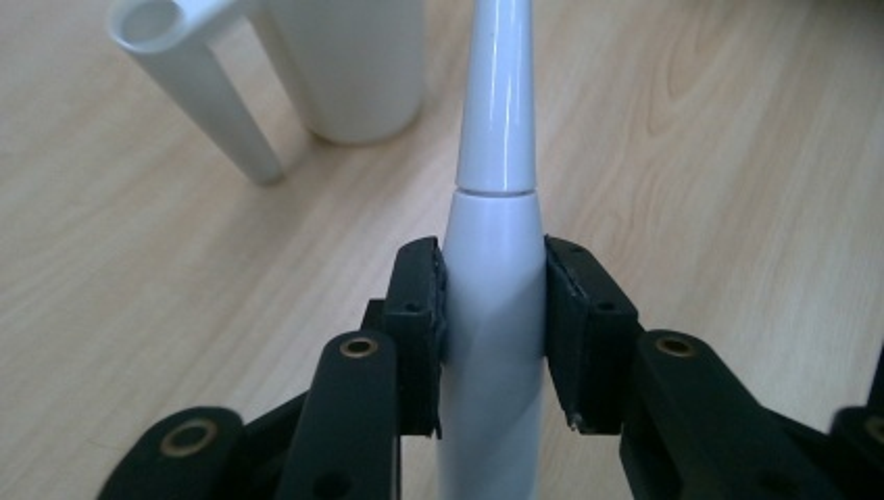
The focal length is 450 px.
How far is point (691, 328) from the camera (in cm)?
20.7
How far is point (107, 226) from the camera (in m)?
0.22
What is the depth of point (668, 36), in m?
0.26
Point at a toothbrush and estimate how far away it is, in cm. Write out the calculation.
Position in the image: (493, 248)
Edges: (445, 249), (543, 251)
Apparent size = √((543 - 445)² + (251 - 249)²) = 98 px
Real size ≈ 2.0 cm
Distance = focal length × real size / apparent size = 450 × 2.0 / 98 = 9.2 cm
